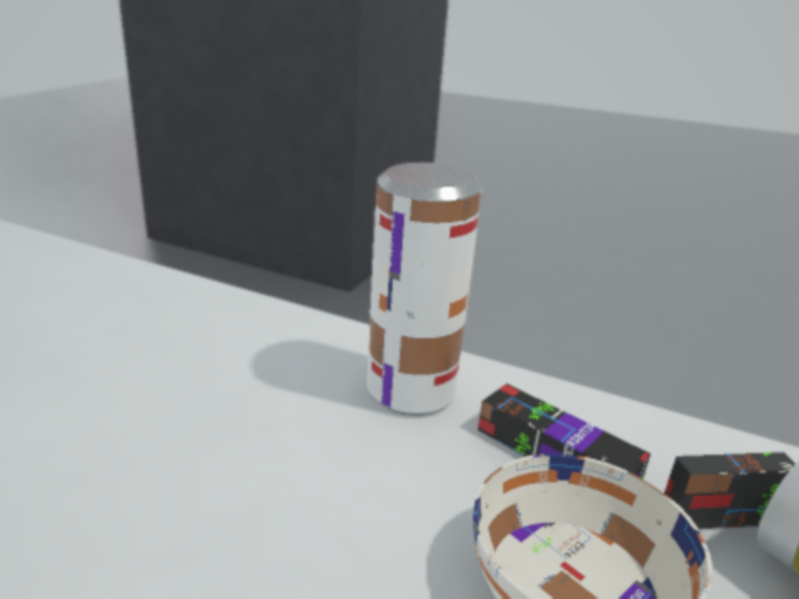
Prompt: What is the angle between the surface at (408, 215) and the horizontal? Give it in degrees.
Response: 90 deg

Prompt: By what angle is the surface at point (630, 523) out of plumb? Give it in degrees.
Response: 23 deg

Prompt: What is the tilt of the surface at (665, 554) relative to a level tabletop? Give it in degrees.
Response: 67 deg

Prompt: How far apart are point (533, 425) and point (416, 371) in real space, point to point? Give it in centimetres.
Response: 6.6 centimetres

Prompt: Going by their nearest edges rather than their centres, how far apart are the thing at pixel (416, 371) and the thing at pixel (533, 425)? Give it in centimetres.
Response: 2.2 centimetres

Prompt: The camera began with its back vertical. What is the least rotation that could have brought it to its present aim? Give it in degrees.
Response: 27 deg

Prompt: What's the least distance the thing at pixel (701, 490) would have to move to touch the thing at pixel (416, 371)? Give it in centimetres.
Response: 11.8 centimetres

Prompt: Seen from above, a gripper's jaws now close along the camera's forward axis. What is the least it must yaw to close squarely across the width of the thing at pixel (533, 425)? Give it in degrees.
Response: 41 deg

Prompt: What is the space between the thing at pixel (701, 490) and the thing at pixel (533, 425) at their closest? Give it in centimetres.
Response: 1.3 centimetres

